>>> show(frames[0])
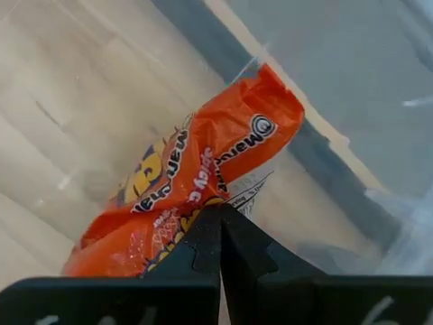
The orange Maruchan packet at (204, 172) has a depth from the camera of 4.6 in.
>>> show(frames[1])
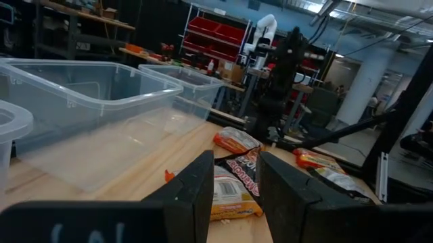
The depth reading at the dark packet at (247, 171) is 16.5 in.
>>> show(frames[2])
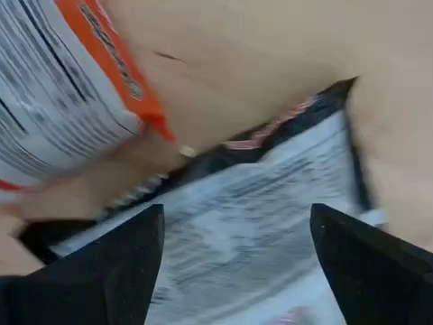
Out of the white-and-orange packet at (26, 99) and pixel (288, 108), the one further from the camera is pixel (288, 108).
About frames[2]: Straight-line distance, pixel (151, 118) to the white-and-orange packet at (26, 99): 1.8 in.
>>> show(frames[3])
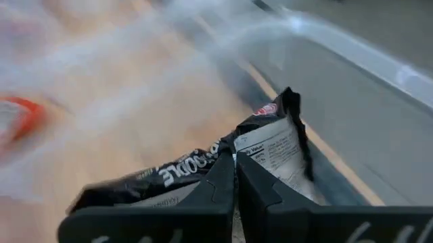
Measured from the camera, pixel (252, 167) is 3.4 in away.
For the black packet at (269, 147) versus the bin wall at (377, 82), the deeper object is the bin wall.
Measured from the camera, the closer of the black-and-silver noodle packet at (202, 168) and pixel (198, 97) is the black-and-silver noodle packet at (202, 168).
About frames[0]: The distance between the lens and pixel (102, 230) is 5.0 in.
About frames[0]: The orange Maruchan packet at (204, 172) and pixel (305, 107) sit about 6.3 in from each other.
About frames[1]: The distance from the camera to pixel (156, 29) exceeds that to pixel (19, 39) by 40.8 in.
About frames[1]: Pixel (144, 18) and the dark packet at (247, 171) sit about 174.5 in from each other.
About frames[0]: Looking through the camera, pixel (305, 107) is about 9.8 in away.
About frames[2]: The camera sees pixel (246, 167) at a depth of 5.0 in.
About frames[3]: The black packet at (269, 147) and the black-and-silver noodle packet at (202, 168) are 1.6 in apart.
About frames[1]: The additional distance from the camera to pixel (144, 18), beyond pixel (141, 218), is 159.0 in.
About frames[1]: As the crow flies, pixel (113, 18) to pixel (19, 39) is 52.5 in.
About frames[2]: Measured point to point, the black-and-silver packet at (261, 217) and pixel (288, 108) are 2.0 in apart.
